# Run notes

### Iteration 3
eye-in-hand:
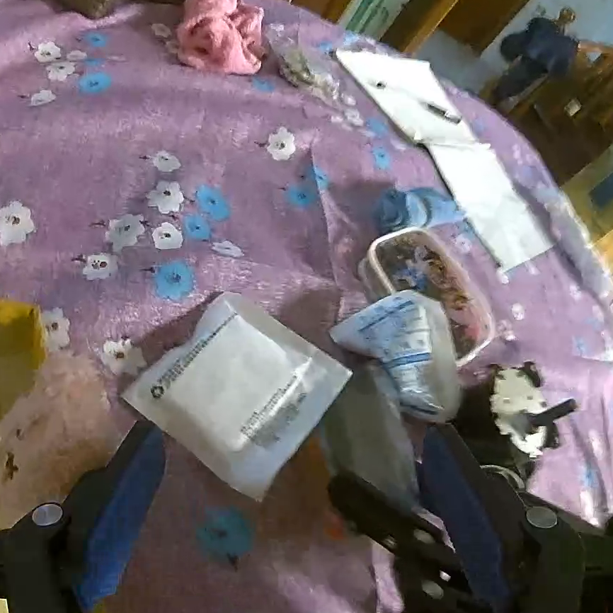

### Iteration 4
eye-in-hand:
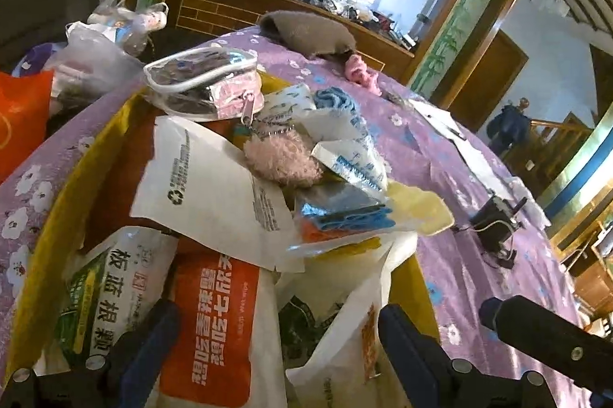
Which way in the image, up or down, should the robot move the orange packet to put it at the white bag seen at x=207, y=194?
up
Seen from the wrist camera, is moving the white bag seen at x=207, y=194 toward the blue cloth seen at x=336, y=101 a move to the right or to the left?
right
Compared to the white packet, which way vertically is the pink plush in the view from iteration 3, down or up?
up
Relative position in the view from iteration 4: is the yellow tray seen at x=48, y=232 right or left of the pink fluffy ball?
left
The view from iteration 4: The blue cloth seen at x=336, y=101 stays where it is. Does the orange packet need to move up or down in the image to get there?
up
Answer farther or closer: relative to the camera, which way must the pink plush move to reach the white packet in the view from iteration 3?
closer
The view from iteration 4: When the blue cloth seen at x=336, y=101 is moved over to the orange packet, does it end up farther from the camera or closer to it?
closer
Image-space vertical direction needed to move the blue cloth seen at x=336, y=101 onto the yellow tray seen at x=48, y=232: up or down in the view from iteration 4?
down
